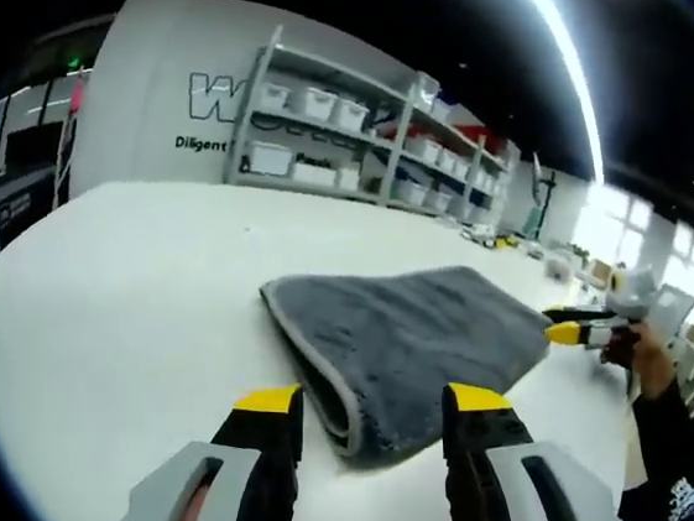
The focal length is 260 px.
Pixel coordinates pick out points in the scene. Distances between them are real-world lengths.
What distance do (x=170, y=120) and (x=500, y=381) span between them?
2.65 m

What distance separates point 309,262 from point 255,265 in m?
0.08

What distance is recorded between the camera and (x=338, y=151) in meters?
2.72

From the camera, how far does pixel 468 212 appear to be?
3.83 metres

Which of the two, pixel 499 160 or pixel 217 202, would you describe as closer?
pixel 217 202

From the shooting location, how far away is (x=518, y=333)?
252 millimetres

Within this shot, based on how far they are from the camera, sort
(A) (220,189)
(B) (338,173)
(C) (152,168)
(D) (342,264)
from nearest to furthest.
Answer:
(D) (342,264) < (A) (220,189) < (C) (152,168) < (B) (338,173)

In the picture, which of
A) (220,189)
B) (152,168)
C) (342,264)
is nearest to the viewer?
(342,264)

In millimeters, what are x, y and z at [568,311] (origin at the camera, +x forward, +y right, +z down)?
(296, 343, 76)

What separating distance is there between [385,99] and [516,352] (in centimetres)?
280.9

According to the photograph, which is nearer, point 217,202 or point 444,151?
point 217,202

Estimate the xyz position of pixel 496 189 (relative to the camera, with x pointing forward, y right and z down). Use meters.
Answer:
(4.004, 2.621, -1.287)

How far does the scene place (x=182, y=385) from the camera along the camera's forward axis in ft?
0.41

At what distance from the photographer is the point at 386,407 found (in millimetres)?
132

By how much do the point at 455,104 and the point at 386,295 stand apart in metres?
4.14

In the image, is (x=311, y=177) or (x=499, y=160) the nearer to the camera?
(x=311, y=177)

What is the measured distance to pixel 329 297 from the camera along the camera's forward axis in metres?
0.23

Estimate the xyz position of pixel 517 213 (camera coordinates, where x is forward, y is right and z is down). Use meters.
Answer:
(4.454, 3.421, -0.997)

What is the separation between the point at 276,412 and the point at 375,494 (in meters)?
0.07

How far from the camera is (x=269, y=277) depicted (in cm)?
29.3

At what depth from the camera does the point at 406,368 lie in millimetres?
168

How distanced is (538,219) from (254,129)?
8.763 feet

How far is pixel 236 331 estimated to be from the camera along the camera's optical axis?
19.2cm
